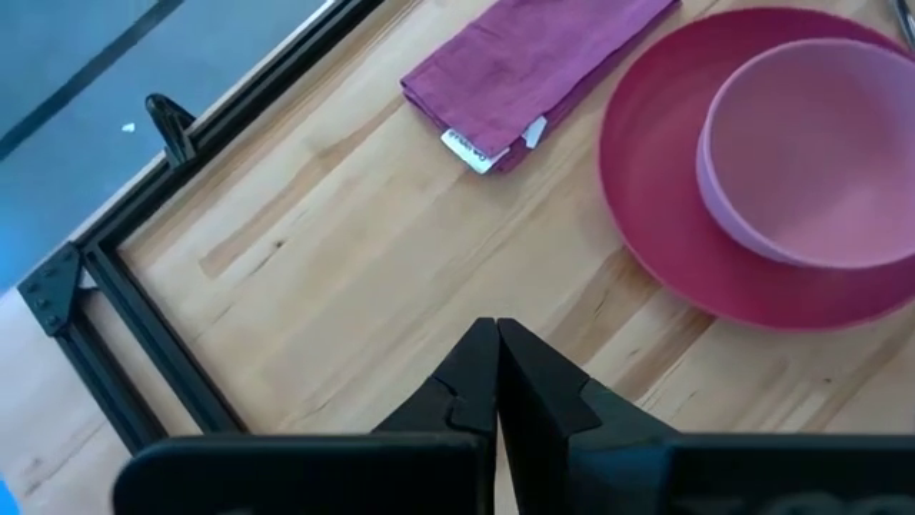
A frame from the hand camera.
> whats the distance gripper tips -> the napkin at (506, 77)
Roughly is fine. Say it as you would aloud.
thirty-four centimetres
